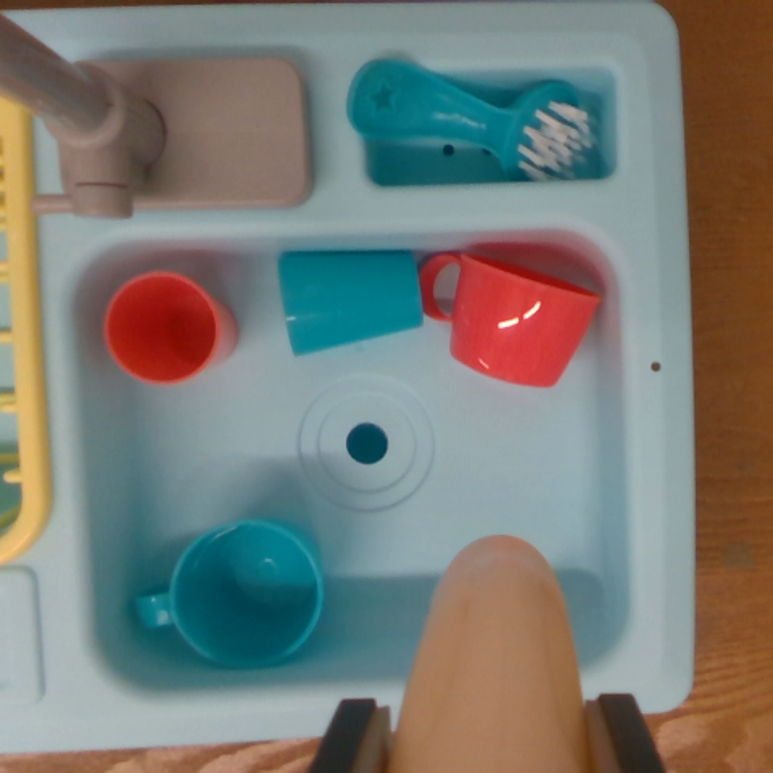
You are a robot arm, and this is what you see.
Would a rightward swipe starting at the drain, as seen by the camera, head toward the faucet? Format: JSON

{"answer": "no"}

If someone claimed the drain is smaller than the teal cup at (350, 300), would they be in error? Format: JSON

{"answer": "no"}

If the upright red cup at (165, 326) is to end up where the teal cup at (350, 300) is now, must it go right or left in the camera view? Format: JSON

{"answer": "right"}

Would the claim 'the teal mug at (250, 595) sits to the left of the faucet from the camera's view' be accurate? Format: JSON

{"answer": "no"}

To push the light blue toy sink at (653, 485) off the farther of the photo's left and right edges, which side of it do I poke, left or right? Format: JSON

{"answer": "right"}

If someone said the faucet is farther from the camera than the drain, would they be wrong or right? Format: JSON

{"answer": "wrong"}

